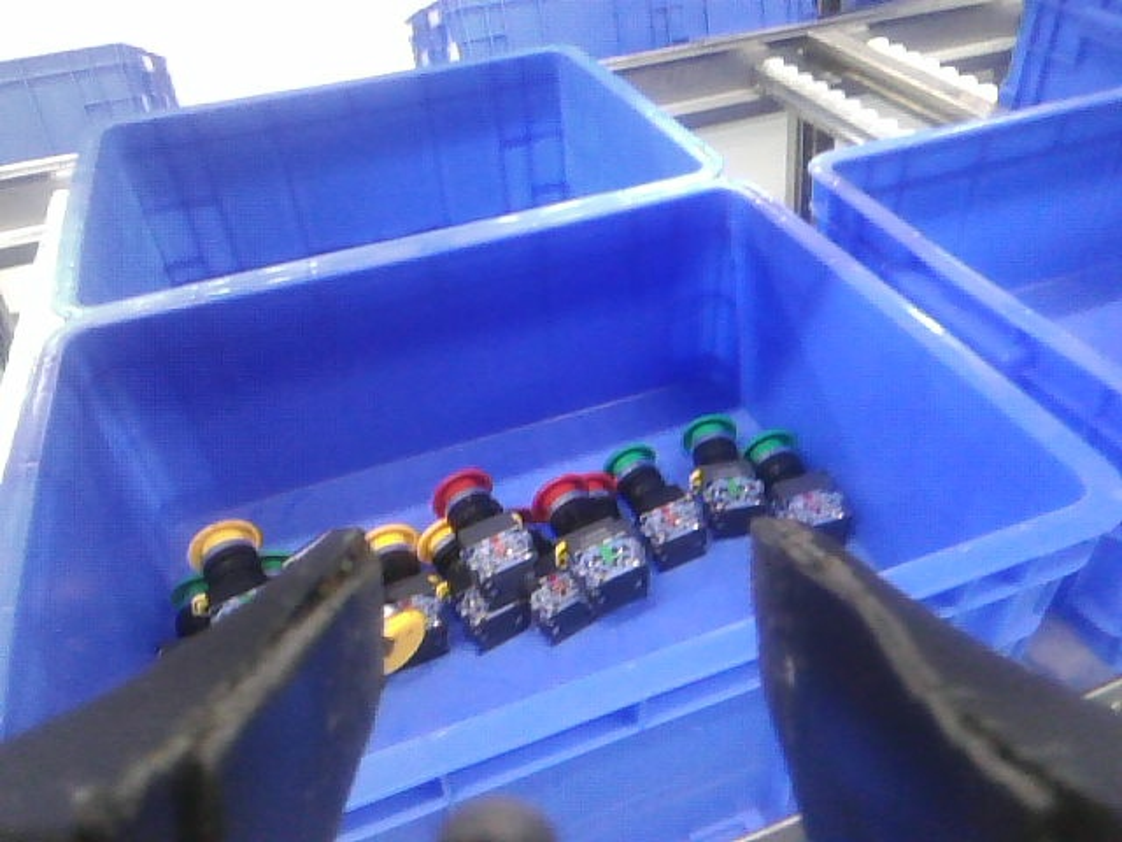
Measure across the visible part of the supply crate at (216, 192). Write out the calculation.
Actual span ≈ 42.3 cm
Edges: (67, 222), (652, 106)
Apparent span = √((652 - 67)² + (222 - 106)²) = 596 px
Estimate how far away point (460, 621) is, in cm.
49.1
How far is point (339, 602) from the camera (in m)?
0.10
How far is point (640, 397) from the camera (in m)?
0.64
